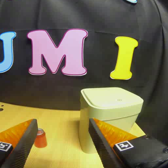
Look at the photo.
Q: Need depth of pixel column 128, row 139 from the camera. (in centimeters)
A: About 9.1 cm.
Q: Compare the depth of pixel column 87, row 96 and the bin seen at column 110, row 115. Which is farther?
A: Pixel column 87, row 96.
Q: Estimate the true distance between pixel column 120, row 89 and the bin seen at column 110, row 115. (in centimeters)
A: About 20.6 cm.
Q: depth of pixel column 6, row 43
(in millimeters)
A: About 467 mm.
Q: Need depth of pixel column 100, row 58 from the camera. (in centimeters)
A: About 59.4 cm.
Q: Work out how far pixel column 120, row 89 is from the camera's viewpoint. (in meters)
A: About 0.460 m.
